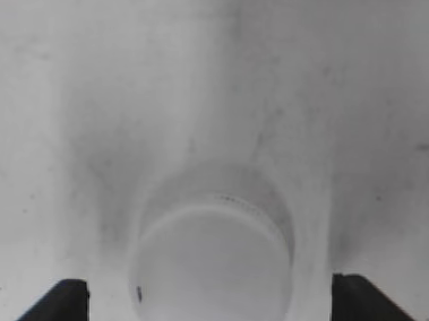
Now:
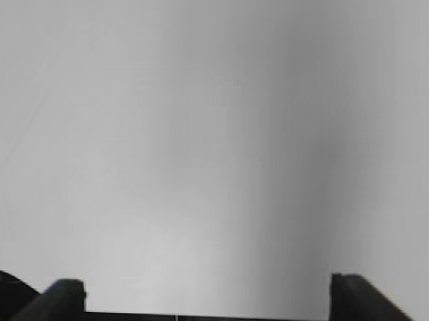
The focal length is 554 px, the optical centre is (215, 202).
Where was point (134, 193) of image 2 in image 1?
out of view
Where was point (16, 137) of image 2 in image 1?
out of view
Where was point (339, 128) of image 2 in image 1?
out of view
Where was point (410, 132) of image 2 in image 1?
out of view
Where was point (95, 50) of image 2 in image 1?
out of view
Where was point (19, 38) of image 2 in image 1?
out of view
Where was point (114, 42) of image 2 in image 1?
out of view
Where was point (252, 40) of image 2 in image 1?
out of view
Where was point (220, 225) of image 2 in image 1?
out of view
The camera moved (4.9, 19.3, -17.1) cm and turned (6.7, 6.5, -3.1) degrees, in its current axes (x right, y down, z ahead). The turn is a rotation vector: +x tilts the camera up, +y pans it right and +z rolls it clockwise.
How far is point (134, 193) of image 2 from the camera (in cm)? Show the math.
In image 1: out of view, so can't triangulate
Depth ≈ 32.4 cm
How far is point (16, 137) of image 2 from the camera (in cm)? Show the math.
In image 1: out of view, so can't triangulate
Depth ≈ 32.2 cm
